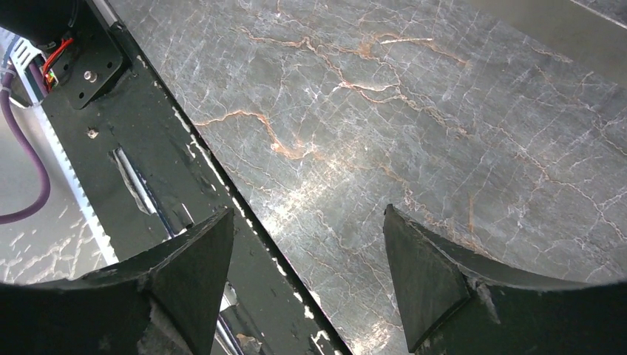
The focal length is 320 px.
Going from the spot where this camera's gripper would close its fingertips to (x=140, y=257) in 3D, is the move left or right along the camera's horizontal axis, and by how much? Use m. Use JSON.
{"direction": "left", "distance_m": 0.046}

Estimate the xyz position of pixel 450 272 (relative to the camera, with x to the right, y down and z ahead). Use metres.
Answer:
(0.034, 0.023, 0.078)

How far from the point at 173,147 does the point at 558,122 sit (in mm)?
269

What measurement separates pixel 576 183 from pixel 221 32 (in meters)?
0.27

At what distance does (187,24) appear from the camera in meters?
0.28

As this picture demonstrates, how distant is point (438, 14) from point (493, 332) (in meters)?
0.21

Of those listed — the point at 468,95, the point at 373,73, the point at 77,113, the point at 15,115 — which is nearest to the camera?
the point at 468,95

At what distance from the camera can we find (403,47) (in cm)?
21.5

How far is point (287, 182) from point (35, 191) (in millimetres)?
261

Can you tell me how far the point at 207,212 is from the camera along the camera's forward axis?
0.24 metres

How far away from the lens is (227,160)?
24.7 cm

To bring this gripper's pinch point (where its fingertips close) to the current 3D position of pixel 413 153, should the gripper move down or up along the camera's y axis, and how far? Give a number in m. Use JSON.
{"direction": "up", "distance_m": 0.033}

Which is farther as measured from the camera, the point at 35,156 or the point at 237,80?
the point at 35,156

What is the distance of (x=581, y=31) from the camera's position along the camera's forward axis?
126 mm

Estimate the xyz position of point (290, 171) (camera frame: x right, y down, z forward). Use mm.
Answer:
(-15, -5, 229)

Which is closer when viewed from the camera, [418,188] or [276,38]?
[418,188]

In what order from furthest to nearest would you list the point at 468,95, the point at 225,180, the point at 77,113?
the point at 77,113 → the point at 225,180 → the point at 468,95

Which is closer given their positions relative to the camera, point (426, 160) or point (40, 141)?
point (426, 160)

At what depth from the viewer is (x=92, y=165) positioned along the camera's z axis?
11.17 inches

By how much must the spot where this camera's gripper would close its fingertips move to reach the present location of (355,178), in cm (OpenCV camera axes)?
(3.0, -1.7, 6.4)

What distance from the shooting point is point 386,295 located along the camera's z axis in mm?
198

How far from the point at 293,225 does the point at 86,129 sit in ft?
0.72

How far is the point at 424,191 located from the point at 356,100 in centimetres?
7.7

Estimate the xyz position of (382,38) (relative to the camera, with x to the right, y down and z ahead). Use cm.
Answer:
(4.9, -9.7, 22.1)

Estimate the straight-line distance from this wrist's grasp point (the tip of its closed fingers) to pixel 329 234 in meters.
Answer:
0.07

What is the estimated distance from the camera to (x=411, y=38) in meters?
0.21

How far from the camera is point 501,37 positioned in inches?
7.74
